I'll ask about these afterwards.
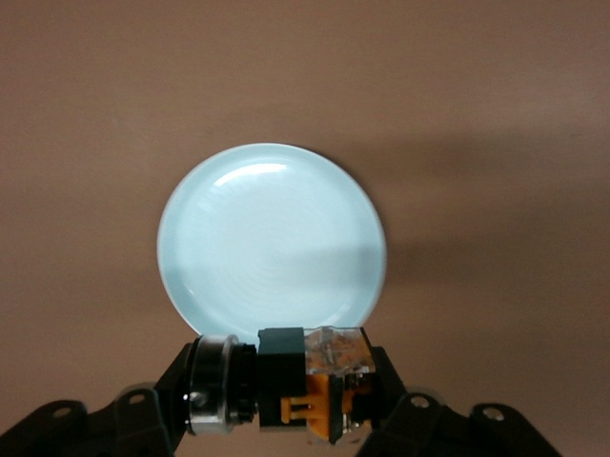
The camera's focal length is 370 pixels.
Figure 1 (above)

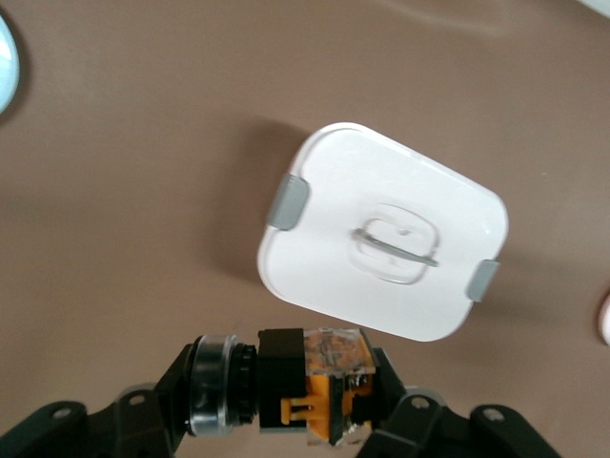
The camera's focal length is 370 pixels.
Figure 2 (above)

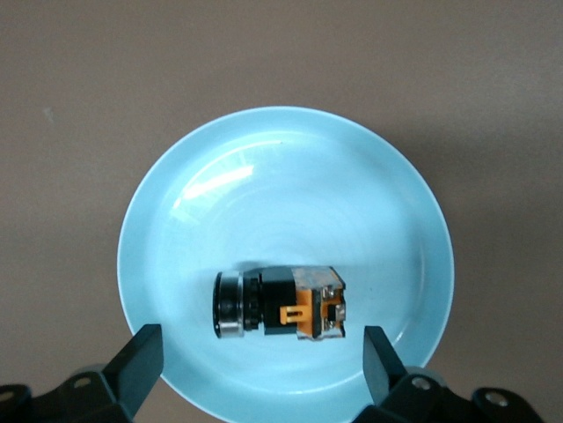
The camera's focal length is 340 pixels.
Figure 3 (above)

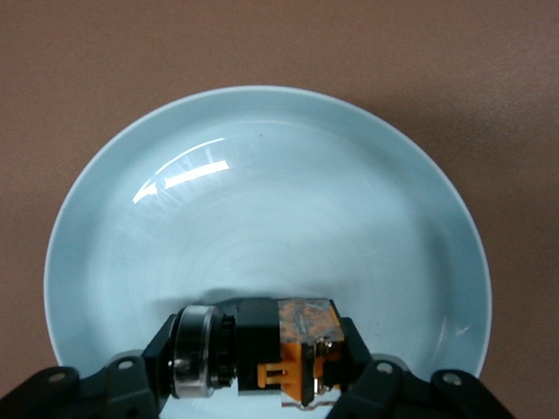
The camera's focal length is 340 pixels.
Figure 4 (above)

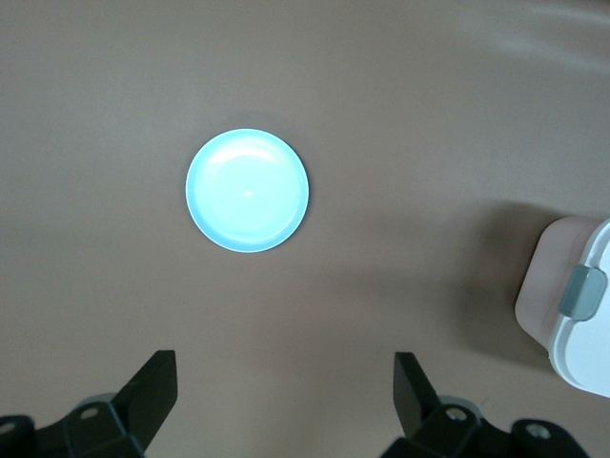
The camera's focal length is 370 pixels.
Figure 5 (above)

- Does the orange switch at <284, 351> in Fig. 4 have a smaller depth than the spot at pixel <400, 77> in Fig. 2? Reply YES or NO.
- YES
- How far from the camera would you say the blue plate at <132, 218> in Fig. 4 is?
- 15.0 cm
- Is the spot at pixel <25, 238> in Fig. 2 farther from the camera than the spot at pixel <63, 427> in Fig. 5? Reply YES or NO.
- YES
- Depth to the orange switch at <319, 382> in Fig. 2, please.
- 11.8 cm
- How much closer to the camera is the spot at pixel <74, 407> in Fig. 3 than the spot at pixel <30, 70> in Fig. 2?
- 38.1 cm
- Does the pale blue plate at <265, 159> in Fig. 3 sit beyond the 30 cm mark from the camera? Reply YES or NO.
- NO
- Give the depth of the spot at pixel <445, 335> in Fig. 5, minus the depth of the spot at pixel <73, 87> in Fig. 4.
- 46.0 cm
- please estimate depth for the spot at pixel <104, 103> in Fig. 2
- 50.2 cm
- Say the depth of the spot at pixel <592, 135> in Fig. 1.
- 28.2 cm
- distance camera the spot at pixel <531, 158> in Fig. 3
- 18.6 cm
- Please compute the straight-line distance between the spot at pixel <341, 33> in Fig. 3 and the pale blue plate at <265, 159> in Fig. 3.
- 8.0 cm
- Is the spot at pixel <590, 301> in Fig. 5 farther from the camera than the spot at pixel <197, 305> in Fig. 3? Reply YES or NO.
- YES
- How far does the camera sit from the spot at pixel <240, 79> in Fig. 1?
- 29.1 cm
